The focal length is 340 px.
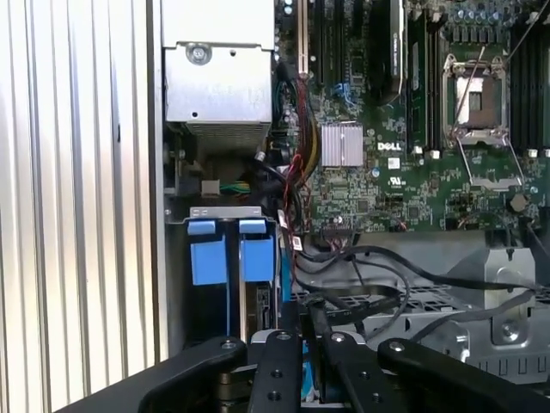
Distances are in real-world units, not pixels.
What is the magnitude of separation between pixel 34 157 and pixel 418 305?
397 millimetres

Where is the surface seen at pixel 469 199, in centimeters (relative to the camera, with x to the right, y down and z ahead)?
(21.1, -1.3, 36.5)

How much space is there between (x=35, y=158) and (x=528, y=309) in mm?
486

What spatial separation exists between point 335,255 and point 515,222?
0.709ft

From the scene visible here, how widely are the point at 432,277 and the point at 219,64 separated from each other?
29.3 cm

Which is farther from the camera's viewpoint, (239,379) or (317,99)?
(317,99)

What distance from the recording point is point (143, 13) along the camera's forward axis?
1.141 feet

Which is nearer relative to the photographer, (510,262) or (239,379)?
(239,379)

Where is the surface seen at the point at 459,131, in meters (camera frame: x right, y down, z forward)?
(0.202, -0.087, 0.368)

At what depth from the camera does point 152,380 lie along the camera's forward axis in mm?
83

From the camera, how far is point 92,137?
344mm

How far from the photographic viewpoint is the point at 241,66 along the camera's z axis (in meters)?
0.201

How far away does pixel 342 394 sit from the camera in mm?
83

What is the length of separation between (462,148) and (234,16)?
0.295 meters

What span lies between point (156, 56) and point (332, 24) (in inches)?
9.01

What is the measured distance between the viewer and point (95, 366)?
1.139 feet

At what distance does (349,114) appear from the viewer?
14.03 inches

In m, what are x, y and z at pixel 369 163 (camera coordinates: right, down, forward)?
(0.100, -0.051, 0.358)

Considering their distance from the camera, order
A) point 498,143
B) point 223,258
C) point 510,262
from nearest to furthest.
point 223,258
point 510,262
point 498,143

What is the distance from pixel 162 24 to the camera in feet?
0.630

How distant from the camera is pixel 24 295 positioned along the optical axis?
33.5 cm

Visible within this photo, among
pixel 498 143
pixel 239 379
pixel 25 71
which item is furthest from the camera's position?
pixel 498 143

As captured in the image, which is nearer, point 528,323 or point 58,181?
point 528,323
